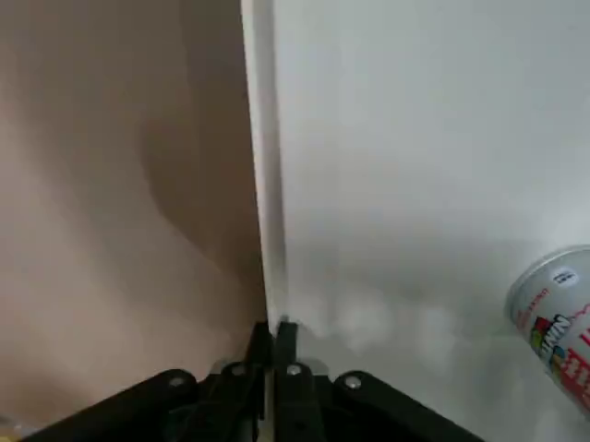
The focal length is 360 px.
For the point at (440, 182) versus the point at (296, 28), the deeper object is the point at (440, 182).
The point at (391, 136) appears at a camera distance of 135 mm.
A string stretched from the point at (49, 85) to the point at (391, 136) would measure 120 mm.
The estimated depth of the point at (179, 30) from the camera is 112 mm.
From where the picture was taken, the point at (234, 262) is about 152 mm away.
The point at (27, 244) sits 146 mm from the camera.
The camera's distance to the point at (49, 85) comes out to 119 mm.
Between the point at (179, 30) and the point at (440, 182), the distance is 109 mm.
